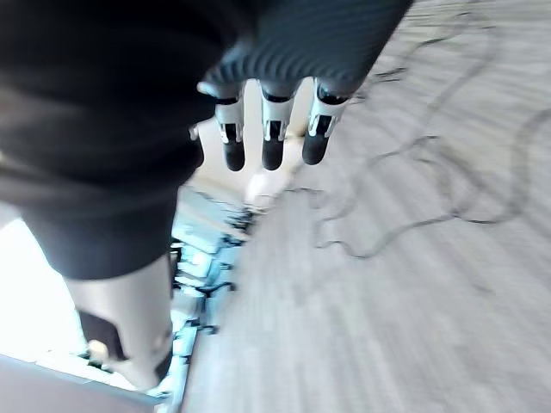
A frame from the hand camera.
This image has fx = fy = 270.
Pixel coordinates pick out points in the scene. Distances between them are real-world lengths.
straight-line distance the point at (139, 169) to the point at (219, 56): 1.3 inches
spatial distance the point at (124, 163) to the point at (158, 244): 1.2 inches
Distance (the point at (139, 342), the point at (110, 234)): 2.8 inches
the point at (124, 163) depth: 2.4 inches
